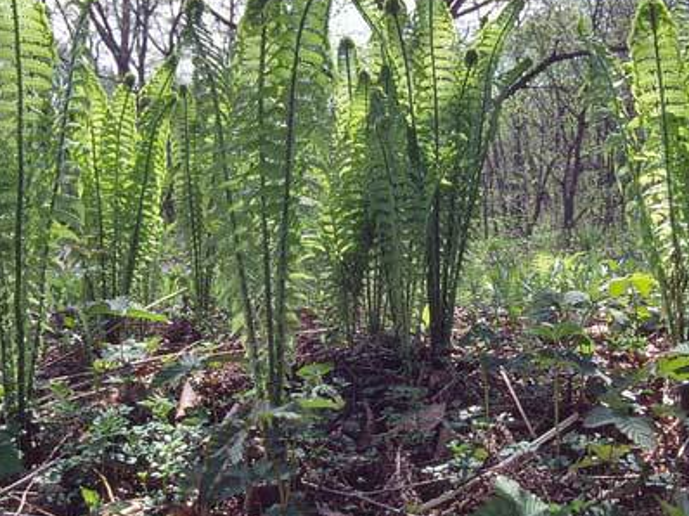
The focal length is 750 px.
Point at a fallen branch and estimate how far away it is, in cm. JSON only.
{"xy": [499, 466], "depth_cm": 92.9}
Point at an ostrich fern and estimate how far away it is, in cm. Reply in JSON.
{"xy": [11, 139], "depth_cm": 102.3}
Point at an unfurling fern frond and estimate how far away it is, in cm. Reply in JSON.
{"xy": [272, 144], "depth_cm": 97.6}
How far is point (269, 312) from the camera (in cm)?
98.9
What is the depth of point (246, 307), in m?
1.003
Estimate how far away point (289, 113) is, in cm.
97.8
